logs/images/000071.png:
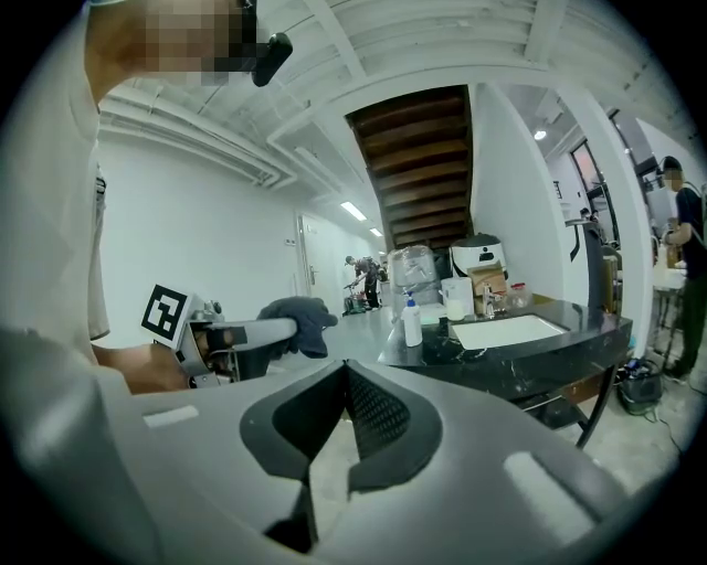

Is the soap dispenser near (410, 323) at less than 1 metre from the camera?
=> Yes.
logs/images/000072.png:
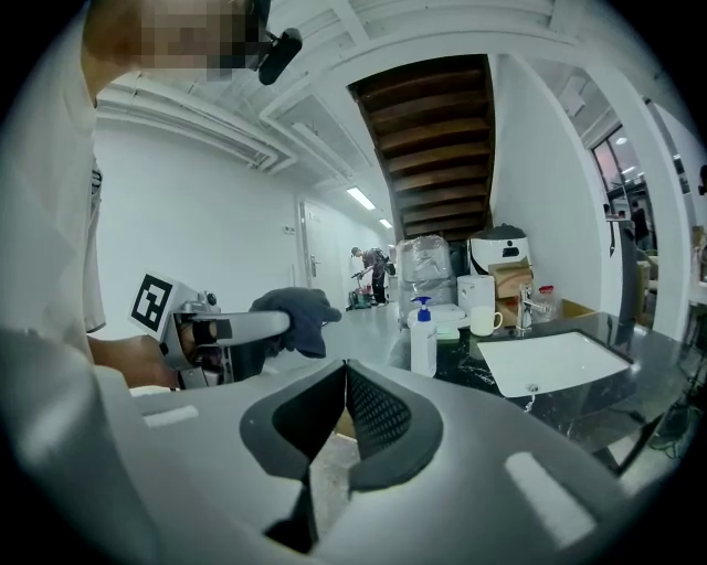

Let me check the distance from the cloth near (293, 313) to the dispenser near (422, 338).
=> 0.29 metres.
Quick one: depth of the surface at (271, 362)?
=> 1.54 metres.
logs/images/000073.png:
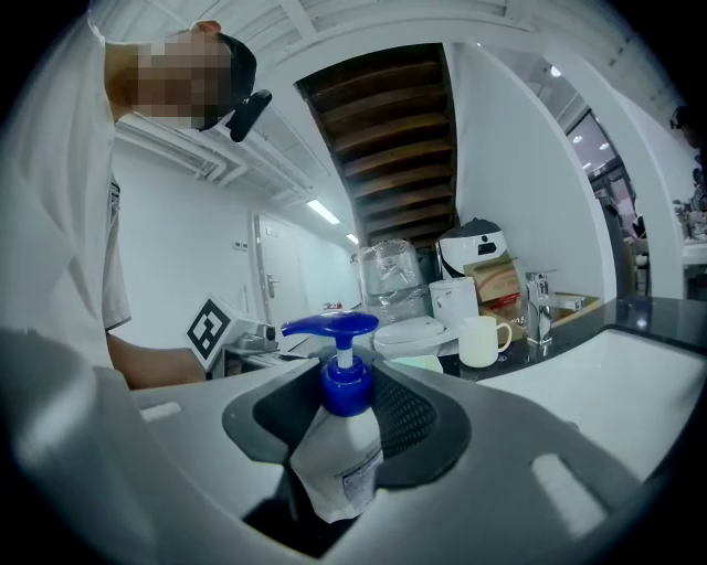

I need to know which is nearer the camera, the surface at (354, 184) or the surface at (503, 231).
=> The surface at (503, 231).
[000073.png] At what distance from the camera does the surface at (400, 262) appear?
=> 1.31 metres.
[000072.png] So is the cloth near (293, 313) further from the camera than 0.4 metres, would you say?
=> No.
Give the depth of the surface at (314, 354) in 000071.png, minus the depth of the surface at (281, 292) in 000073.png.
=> -2.11 metres.
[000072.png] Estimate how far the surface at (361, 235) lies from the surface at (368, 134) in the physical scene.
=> 2.74 metres.
